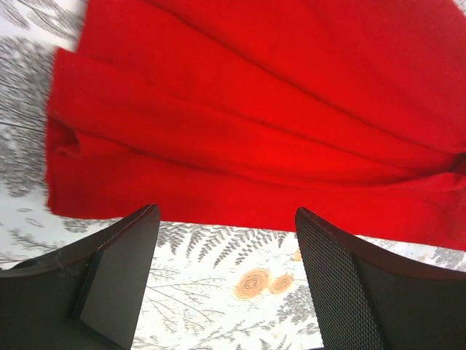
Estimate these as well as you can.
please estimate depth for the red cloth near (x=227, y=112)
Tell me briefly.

18.0 centimetres.

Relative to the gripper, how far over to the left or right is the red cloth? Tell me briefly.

0.1 centimetres to the right, roughly.

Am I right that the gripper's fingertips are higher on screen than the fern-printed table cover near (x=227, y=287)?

Yes.

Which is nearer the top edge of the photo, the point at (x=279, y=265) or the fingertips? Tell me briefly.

The fingertips are closer to the top edge than the point at (x=279, y=265).

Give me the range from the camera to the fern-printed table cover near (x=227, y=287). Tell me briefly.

26.1 centimetres, roughly.

